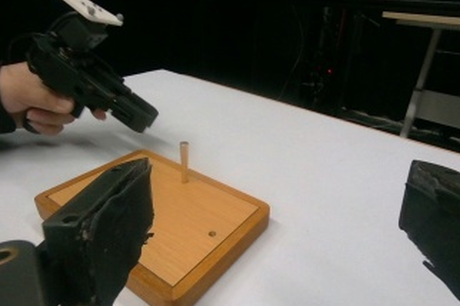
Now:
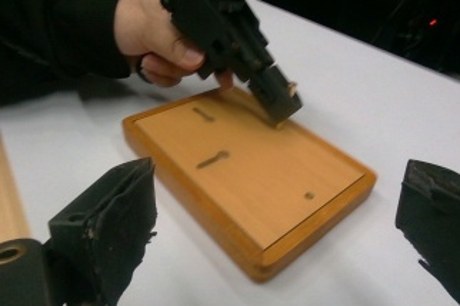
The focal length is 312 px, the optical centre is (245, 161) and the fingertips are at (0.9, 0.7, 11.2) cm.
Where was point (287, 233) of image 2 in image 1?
[193, 268]
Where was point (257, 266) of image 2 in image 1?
[168, 301]
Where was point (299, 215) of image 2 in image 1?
[203, 251]
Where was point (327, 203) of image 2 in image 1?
[228, 237]
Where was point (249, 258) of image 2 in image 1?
[160, 296]
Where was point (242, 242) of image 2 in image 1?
[153, 284]
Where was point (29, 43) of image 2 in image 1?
out of view
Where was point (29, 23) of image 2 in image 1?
out of view
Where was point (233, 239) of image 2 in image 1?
[145, 283]
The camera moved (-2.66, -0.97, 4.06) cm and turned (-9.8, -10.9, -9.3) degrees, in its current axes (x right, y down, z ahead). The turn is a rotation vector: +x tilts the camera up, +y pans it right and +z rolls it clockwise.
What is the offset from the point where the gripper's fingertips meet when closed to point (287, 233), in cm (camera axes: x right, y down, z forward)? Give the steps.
Same point in image 1: (193, 268)
Lens distortion: small
Corrected for the turn = (193, 268) rotated by (9.8, 10.9, 9.3) degrees = (242, 205)
Disparity in x = 242 - 287 = -45 px
Pixels from centre = 242 - 245 = -3 px
Depth = (focal length * move right - pixels from centre * move ahead) / disparity = (312 * (-2.66) - (-3) * 4.06) / (-45) = (-829.92 - (-12.18)) / (-45) = -817.74 / (-45) = 18.2 cm
Right of the camera = (x - centre x) * depth / focal length = (287 - 245) * 18.2 / 312 = 2.4 cm
Down from the camera = (y - centre y) * depth / focal length = (233 - 161) * 18.2 / 312 = 4.2 cm
From the fingertips = (right, down, depth) - fingertips = (2.4, 4.2, 18.2) - (0.9, 0.7, 11.2) = (1.5, 3.5, 7.0) cm
Between the fingers? no
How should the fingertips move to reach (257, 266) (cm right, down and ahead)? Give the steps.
Same point in image 1: (168, 301)
Lens distortion: small
Corrected for the turn = (168, 301) rotated by (9.8, 10.9, 9.3) degrees = (216, 229)
Disparity in x = 216 - 257 = -41 px
Pixels from centre = 216 - 245 = -29 px
Depth = (focal length * move right - pixels from centre * move ahead) / disparity = (312 * (-2.66) - (-29) * 4.06) / (-41) = (-829.92 - (-117.74)) / (-41) = -712.18 / (-41) = 17.4 cm
Right of the camera = (x - centre x) * depth / focal length = (257 - 245) * 17.4 / 312 = 0.7 cm
Down from the camera = (y - centre y) * depth / focal length = (266 - 161) * 17.4 / 312 = 5.9 cm
From the fingertips = (right, down, depth) - fingertips = (0.7, 5.9, 17.4) - (0.9, 0.7, 11.2) = (-0.2, 5.2, 6.2) cm
Between the fingers? no
